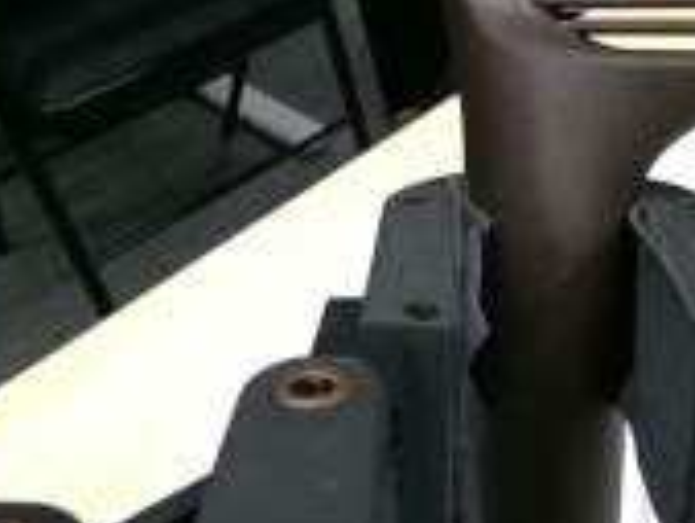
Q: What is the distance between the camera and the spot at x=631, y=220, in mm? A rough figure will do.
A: About 95 mm.
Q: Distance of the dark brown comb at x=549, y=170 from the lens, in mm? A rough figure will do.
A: About 95 mm.
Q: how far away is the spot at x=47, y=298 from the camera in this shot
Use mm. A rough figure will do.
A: About 1410 mm.
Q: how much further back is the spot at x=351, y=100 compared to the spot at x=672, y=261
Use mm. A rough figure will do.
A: About 1266 mm.
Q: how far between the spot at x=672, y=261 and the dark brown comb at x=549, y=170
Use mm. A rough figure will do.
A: About 17 mm.
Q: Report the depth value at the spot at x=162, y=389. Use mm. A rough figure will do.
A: About 343 mm.
